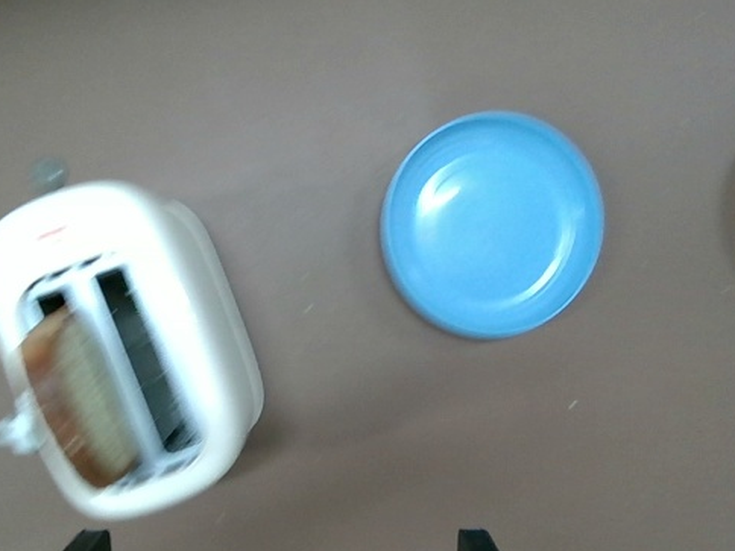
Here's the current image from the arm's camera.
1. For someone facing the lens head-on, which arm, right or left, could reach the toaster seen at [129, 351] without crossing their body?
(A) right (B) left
A
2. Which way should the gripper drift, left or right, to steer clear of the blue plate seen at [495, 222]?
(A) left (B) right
A
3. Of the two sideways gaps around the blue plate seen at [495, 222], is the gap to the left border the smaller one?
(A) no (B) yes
A
